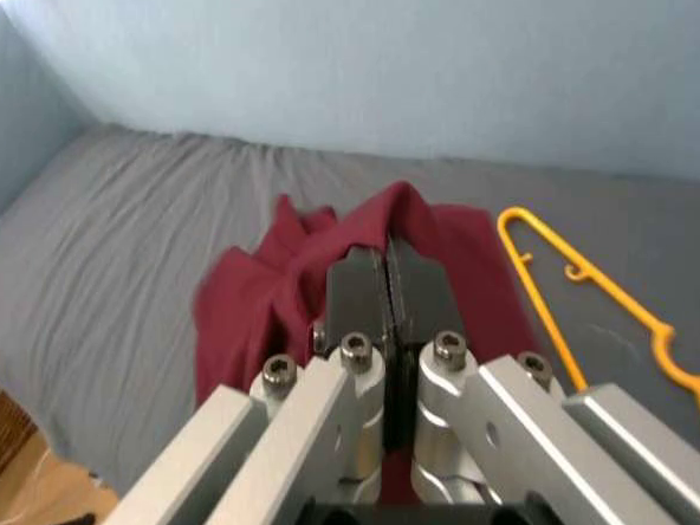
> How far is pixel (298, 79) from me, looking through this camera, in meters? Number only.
0.758
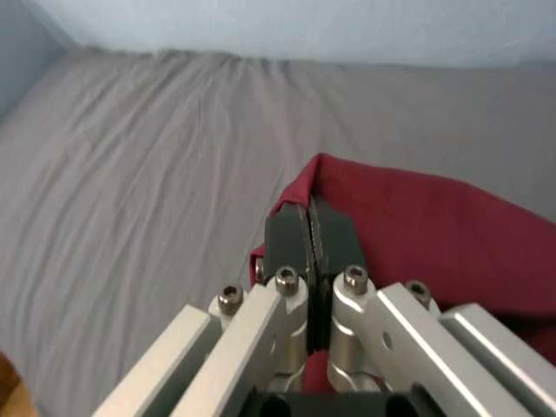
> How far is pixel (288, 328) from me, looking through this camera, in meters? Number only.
0.086
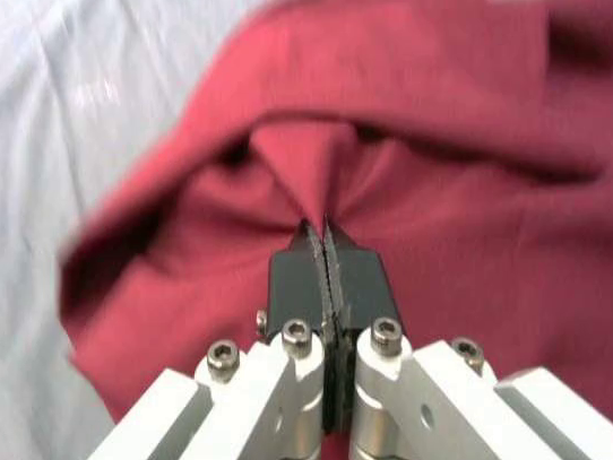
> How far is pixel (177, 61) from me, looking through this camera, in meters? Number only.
0.296
